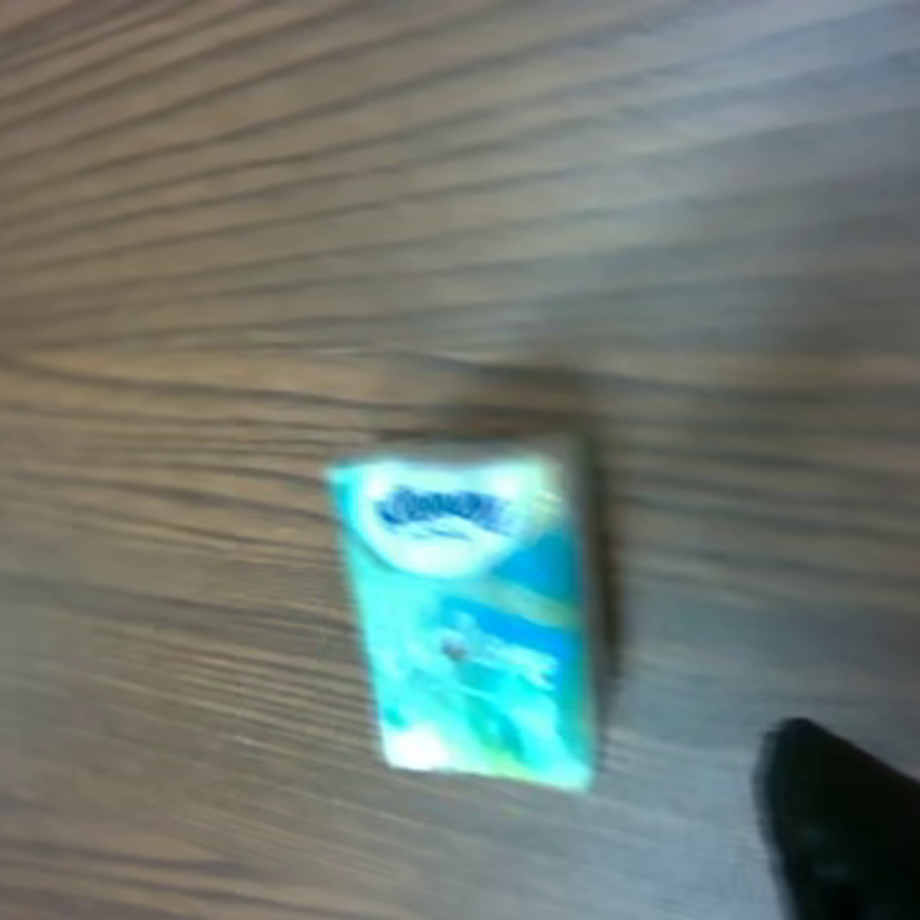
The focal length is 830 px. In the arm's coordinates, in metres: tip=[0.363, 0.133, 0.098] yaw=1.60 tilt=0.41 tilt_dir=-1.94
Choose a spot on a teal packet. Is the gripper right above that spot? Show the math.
Teal packet: at (458, 514)
Going straight down, the gripper lands at: (538, 538)
Offset right in the picture ≈ -0.017 m
Offset up in the picture ≈ 0.003 m
Picture right, in the arm's axes = (cos(yaw), sin(yaw)) = (cos(1.60), sin(1.60)) = (-0.029, 1.000)
Picture up, in the arm's axes = (-sin(yaw), cos(yaw)) = (-1.000, -0.029)
Move = offset right * picture right + offset up * picture up = -0.017 * (-0.029, 1.000) + 0.003 * (-1.000, -0.029) = (-0.003, -0.017) m
Target = tip + move = (0.363, 0.133) + (-0.003, -0.017) = (0.360, 0.116) m
Distance to move = sqrt((-0.003)^2 + (-0.017)^2) = 0.017 m
Lined up (within 0.02 m)? 0.017 < 0.02, so yes
